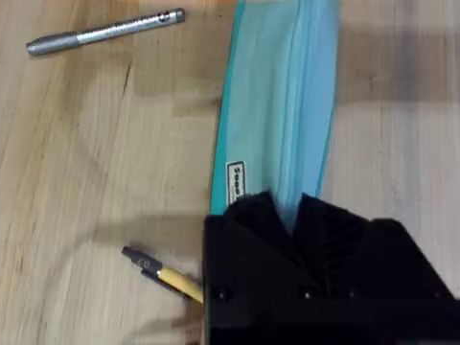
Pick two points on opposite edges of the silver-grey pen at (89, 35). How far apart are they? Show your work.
True size ≈ 14.2 cm
Opposite edges: (27, 49), (184, 15)
Apparent size = sqrt((184 - 27)^2 + (49 - 15)^2) = 161 px
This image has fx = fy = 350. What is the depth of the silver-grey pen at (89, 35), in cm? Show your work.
Depth = focal length * true size / apparent size = 350 * 14.2 / 161 = 30.9 cm
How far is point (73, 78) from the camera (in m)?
0.309
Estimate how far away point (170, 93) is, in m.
0.303
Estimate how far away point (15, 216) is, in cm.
28.4
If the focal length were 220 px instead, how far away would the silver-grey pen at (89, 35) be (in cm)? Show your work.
Depth = focal length * true size / apparent size = 220 * 14.2 / 161 = 19.4 cm
